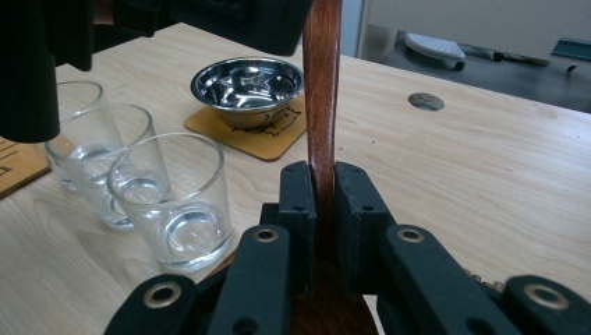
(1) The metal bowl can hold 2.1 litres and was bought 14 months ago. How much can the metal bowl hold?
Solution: 2.1 litres
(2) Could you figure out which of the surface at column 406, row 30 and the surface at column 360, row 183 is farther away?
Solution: surface at column 406, row 30
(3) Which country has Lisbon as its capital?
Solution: Portugal
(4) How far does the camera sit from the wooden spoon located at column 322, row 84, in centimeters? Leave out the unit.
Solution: 9.6
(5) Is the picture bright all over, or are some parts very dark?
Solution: Some parts are very dark, such as the gripper
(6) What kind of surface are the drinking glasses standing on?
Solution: A light wood-grain tabletop
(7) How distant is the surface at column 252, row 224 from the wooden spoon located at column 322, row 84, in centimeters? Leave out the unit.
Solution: 19.3
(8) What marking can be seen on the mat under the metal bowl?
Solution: Dark line markings
